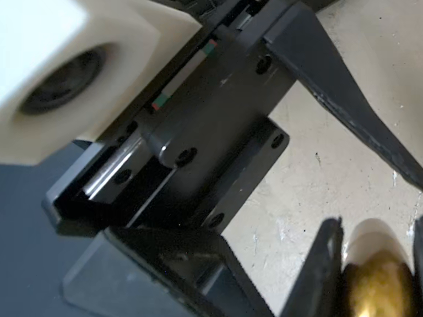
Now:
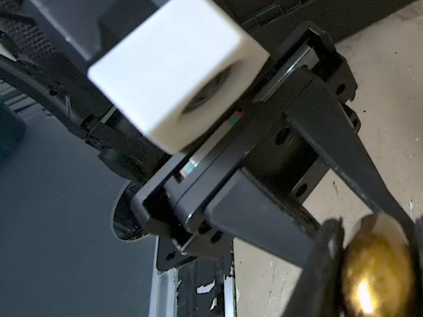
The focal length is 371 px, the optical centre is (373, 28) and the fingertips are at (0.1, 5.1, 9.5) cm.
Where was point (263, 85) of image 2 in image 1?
[190, 61]
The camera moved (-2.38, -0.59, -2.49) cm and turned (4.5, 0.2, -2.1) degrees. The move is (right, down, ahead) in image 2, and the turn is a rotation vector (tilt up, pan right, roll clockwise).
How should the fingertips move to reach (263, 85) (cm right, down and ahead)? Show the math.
Same point in image 1: (190, 61)
Lens distortion: small
Without the rotation = (190, 61) rotated by (-4.5, -0.2, 2.1) degrees = (185, 84)
Disparity in x = 185 − 263 = -78 px
Pixels from centre = 185 − 373 = -188 px
Depth = (focal length × move right − pixels from centre × move ahead) ÷ disparity = (371 × (-2.38) − (-188) × (-2.49)) ÷ (-78) = (-882.98 − 468.12) ÷ (-78) = -1351.1 ÷ (-78) = 17.3 cm
Right of the camera ≈ -5.1 cm
Down from the camera ≈ 2.5 cm
Offset = (right, down, depth) − fingertips = (-5.1, 2.5, 17.3) − (0.1, 5.1, 9.5) = (-5.2, -2.6, 7.8) cm
Would the fingertips close on that exact spot? no
